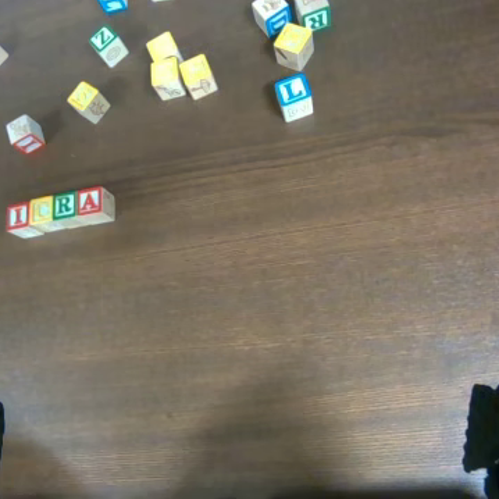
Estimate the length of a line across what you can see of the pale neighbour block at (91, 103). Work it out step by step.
Physical span ≈ 4.2 cm
Edge pixels: (74, 90), (103, 113)
Span in the image = √((103 - 74)² + (113 - 90)²) = 37 px
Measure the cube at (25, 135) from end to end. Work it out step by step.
Physical span ≈ 4.2 cm
Edge pixels: (18, 119), (33, 152)
Span in the image = √((33 - 18)² + (152 - 119)²) = 36 px
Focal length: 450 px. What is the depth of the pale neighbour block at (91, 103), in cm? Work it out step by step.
Depth = focal length · physical span / span in the image = 450 · 4.2 / 37 = 51.1 cm
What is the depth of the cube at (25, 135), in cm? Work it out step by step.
Depth = focal length · physical span / span in the image = 450 · 4.2 / 36 = 52.5 cm
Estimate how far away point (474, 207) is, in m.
0.405
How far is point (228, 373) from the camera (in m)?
0.428
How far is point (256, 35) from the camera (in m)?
0.521
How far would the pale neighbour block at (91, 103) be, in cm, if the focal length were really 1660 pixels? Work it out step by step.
Depth = focal length · physical span / span in the image = 1660 · 4.2 / 37 = 188.4 cm
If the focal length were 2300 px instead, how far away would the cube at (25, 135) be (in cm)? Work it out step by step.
Depth = focal length · physical span / span in the image = 2300 · 4.2 / 36 = 268.3 cm
